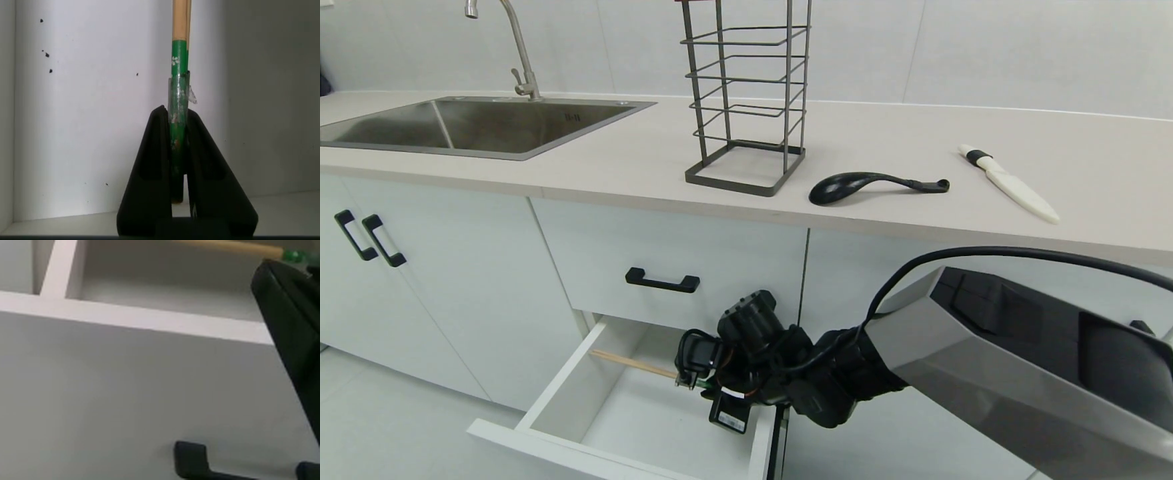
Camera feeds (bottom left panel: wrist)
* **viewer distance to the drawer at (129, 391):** 31.5 cm.
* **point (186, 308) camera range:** 55.7 cm.
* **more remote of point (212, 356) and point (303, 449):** Point (303, 449).
